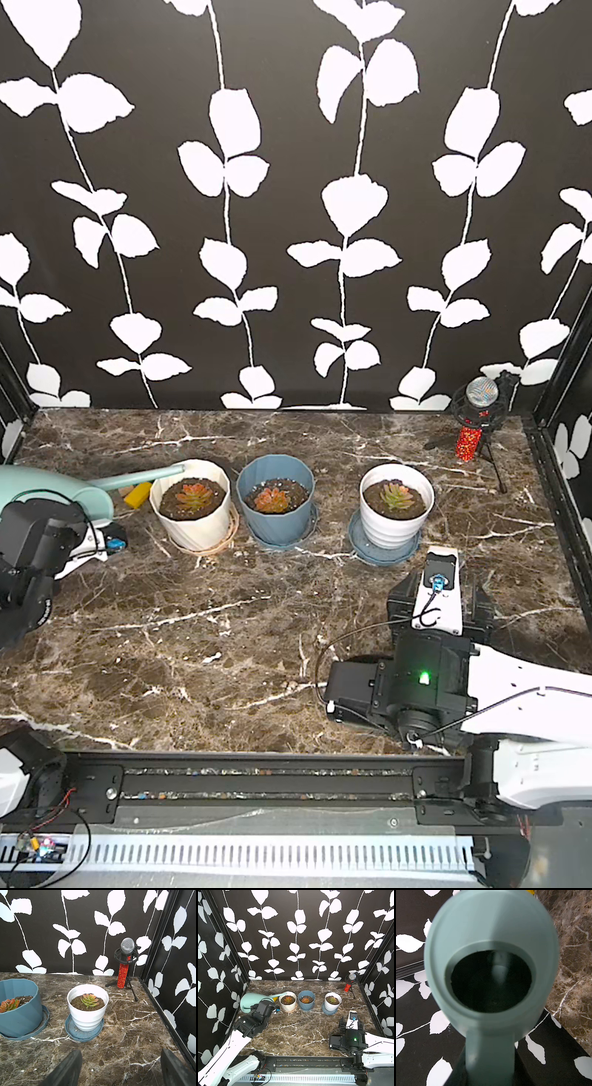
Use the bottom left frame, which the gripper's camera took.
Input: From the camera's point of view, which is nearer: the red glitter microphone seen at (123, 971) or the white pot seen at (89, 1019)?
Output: the white pot
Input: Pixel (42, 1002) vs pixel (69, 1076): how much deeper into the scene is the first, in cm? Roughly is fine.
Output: 43cm
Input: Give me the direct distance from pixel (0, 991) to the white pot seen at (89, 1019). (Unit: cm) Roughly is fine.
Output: 28cm
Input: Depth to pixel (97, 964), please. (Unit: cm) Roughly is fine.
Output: 69cm
